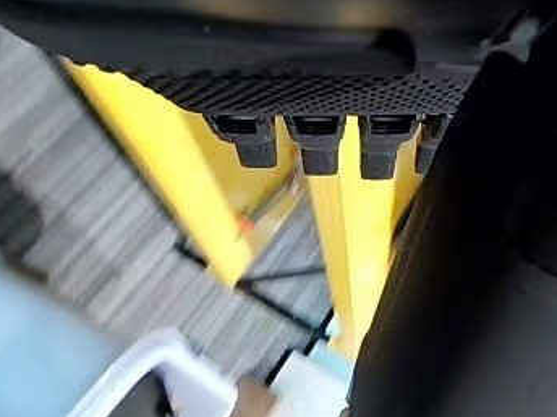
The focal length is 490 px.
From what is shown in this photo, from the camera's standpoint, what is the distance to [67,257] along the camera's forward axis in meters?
1.064

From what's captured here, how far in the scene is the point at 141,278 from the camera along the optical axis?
1.263m

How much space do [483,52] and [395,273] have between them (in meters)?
0.034

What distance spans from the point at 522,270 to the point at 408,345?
0.021 m

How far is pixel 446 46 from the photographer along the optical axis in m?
0.060

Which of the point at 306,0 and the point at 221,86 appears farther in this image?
the point at 221,86

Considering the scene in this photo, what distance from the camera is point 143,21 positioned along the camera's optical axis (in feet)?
0.210

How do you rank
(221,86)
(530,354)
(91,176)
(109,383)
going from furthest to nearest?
(91,176) > (109,383) > (221,86) > (530,354)

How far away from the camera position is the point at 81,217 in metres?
1.051

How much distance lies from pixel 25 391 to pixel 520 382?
609 mm

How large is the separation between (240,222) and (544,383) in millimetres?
1059

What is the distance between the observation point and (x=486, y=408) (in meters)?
0.061

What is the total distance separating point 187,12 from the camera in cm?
6.3

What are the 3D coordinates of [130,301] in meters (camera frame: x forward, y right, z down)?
(1.261, -0.351, 0.229)

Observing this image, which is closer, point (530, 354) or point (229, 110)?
point (530, 354)

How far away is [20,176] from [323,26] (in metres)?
0.965

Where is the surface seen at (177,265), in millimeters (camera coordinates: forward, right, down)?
(1349, -260, 155)

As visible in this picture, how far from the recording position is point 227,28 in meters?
0.064

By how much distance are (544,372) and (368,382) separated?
2.9cm

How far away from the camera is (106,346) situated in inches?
22.54

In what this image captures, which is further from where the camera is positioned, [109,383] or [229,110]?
[109,383]

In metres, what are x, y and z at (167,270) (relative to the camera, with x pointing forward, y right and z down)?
(1.327, -0.279, 0.165)

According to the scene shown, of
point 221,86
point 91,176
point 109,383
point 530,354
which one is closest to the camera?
point 530,354
